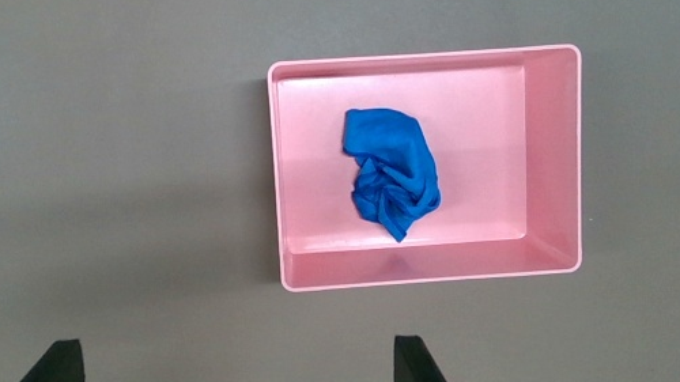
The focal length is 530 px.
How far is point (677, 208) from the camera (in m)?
0.626
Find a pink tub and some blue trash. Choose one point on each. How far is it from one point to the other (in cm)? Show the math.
Pink tub: pixel (548, 167), depth ~ 58.2 cm
Blue trash: pixel (391, 170), depth ~ 58.1 cm
Gap across the image ~ 17.7 cm
Depth gap = 58.2 - 58.1 = 0.1 cm
Distance = sqrt(gap across the image**2 + depth gap**2) = sqrt(17.7**2 + 0.1**2) = 17.7 cm
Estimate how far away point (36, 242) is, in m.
0.628
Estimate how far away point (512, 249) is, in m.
0.602
